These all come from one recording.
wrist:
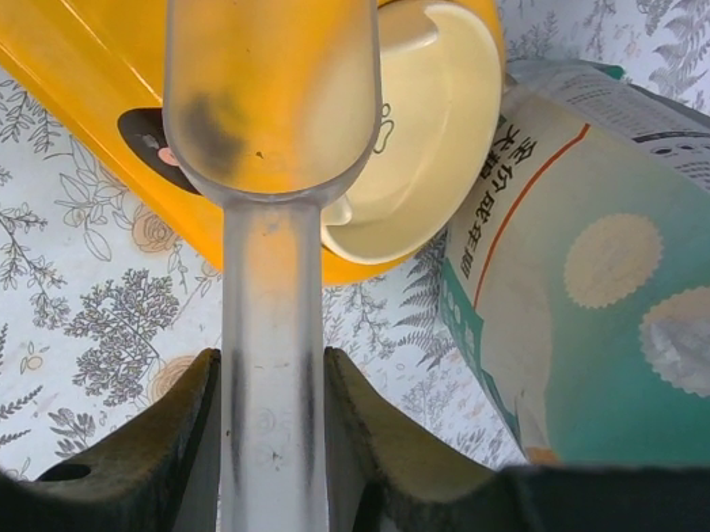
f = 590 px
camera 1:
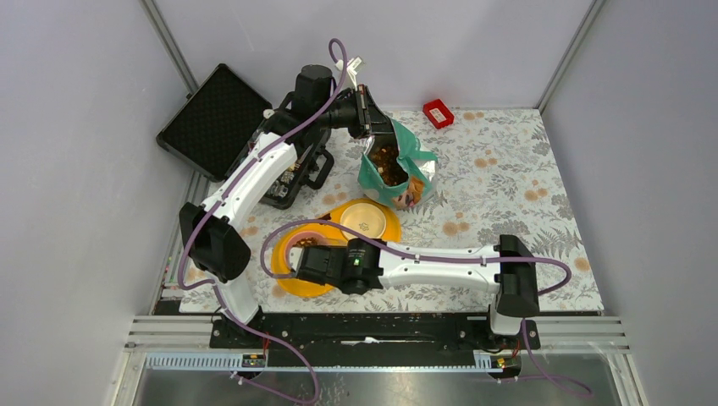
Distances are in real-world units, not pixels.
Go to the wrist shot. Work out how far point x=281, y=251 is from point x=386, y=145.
0.197 meters
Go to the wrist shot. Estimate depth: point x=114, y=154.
0.232 meters
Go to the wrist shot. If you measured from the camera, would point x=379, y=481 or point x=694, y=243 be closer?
Point x=379, y=481
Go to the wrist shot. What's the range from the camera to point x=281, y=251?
0.136 meters
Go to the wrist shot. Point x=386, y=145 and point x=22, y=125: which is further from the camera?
Point x=386, y=145
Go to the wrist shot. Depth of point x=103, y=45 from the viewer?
0.190 meters
